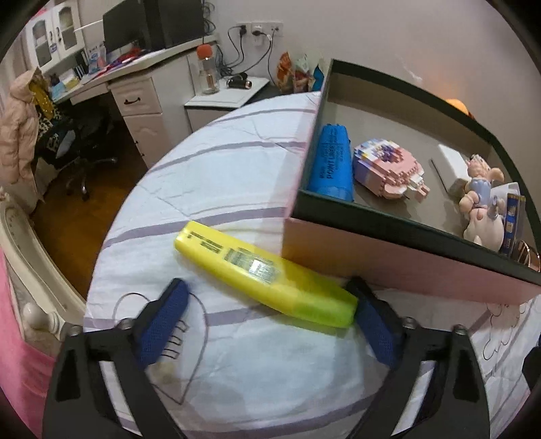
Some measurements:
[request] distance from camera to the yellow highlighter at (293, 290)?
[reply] It's about 9.3 centimeters away.
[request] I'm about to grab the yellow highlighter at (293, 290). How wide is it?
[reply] About 2.4 centimeters, judging by the image.
